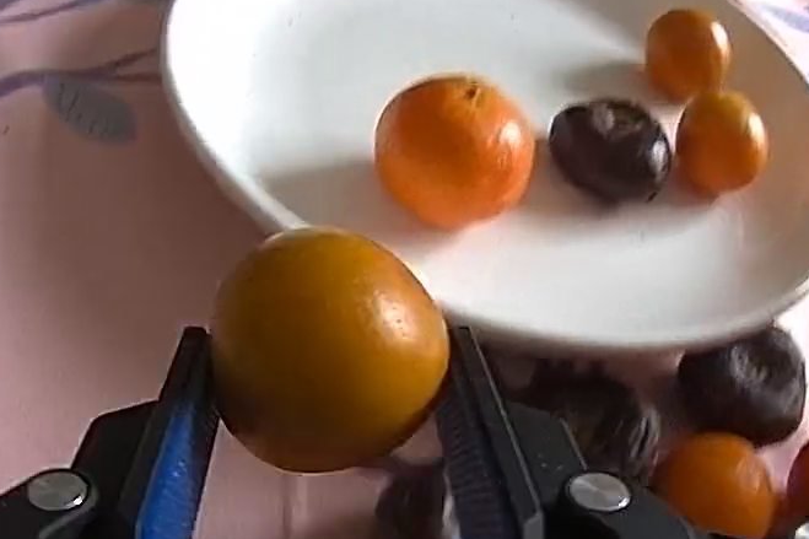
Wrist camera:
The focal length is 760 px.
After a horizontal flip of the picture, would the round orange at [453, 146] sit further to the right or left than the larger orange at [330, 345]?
Left
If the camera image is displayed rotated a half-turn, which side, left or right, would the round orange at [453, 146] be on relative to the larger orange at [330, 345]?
Left
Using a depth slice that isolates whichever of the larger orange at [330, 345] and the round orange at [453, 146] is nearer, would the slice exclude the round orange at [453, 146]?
Yes
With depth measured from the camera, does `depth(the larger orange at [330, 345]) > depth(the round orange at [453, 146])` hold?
No
